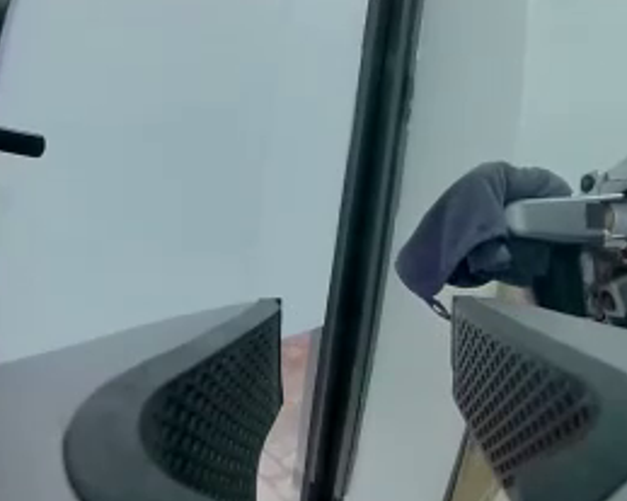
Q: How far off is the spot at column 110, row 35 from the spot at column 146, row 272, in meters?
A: Around 0.340 meters.
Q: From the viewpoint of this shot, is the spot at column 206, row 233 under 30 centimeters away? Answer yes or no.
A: No
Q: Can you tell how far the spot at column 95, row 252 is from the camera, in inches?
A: About 19.2 inches from the camera.
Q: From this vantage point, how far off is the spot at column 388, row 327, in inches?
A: Maybe 37.8 inches.
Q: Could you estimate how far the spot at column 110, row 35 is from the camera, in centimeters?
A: Close to 39.1 centimeters.
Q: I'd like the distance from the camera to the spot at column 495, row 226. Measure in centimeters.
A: The spot at column 495, row 226 sits about 23.2 centimeters away.
